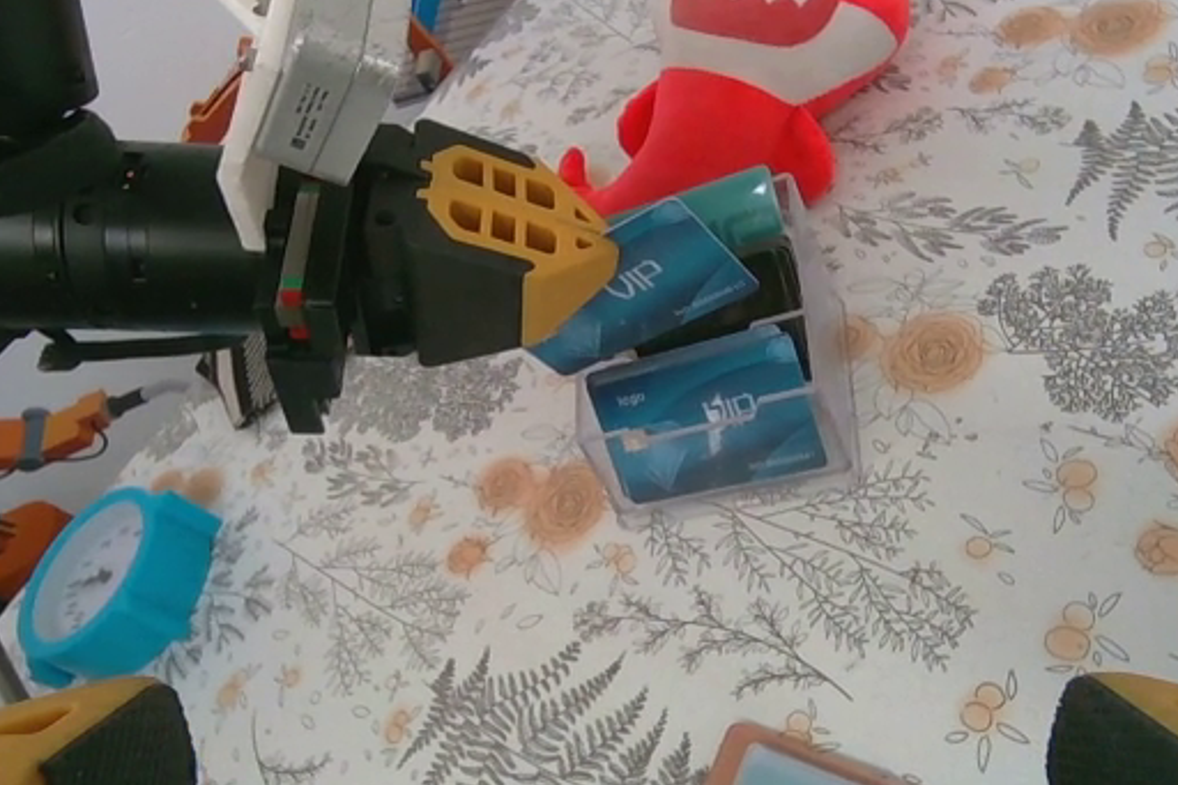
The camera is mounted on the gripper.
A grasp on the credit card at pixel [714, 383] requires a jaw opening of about 5.8 centimetres.
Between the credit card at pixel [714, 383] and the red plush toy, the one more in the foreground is the credit card.
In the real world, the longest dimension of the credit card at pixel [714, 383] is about 8.1 centimetres.
